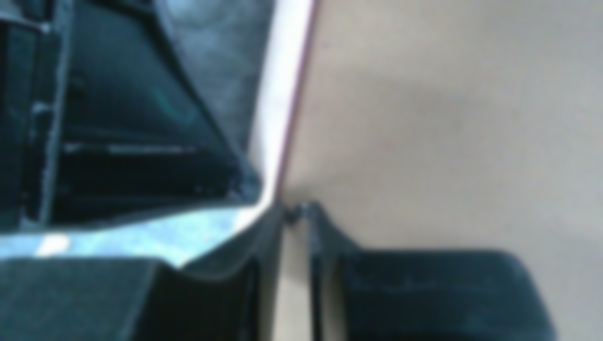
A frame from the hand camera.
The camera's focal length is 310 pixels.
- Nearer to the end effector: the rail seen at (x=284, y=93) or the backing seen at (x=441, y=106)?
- The rail
